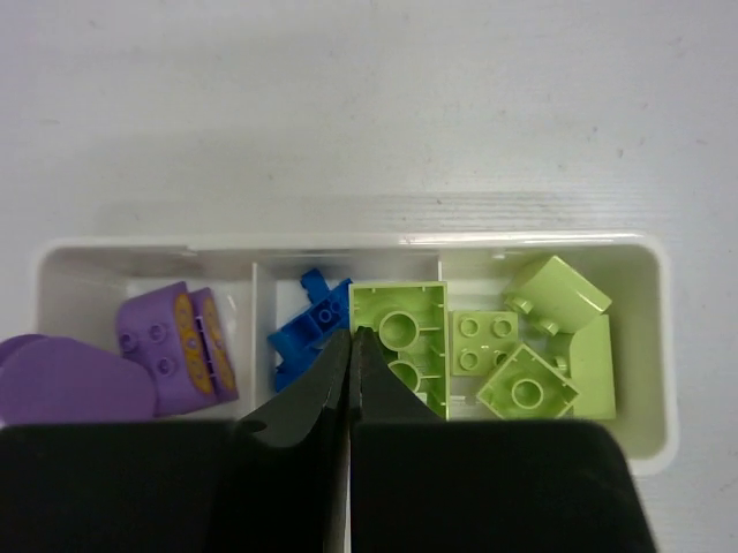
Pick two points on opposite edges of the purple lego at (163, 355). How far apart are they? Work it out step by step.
Physical size: about 6.0 cm
Edge pixels: (147, 294), (179, 412)
Size in the image = sqrt((179 - 147)^2 + (412 - 294)^2) = 122 px
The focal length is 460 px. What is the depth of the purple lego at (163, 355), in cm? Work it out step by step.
Distance = focal length * physical size / size in the image = 460 * 6.0 / 122 = 22.6 cm
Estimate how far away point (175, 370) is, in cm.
21.4
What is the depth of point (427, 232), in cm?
25.6
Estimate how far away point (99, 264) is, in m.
0.23
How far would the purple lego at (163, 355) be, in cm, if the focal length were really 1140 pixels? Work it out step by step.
Distance = focal length * physical size / size in the image = 1140 * 6.0 / 122 = 56.1 cm
